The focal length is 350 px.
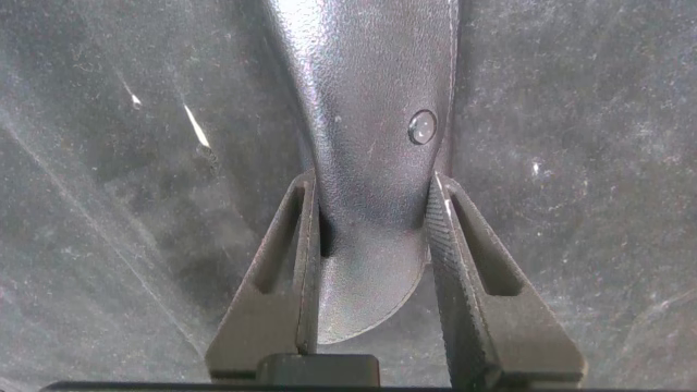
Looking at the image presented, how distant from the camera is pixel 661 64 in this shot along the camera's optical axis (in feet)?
0.400

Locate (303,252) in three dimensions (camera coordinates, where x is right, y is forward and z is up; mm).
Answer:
(-11, 88, -13)

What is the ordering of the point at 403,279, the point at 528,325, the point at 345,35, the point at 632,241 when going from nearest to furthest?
the point at 528,325
the point at 345,35
the point at 403,279
the point at 632,241

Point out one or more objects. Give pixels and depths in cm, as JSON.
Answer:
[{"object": "black leathery case", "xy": [370, 98], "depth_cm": 9.7}]

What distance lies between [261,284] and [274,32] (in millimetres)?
67

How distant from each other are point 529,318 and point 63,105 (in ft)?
0.503

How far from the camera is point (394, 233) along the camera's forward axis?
11.9 cm

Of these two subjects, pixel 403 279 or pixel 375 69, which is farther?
pixel 403 279

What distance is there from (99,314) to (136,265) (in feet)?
0.147

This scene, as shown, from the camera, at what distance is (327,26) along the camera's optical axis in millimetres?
89

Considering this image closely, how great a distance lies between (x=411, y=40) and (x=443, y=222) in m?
0.050

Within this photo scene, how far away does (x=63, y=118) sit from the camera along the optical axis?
12.3 cm

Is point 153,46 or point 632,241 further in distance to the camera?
point 632,241

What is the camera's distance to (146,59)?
0.114 metres

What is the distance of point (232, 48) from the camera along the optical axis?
0.372 ft

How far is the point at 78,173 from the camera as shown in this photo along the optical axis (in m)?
0.135

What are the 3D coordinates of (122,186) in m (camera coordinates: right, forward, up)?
(-0.089, 0.139, 0.005)

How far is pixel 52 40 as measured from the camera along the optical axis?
0.109 metres
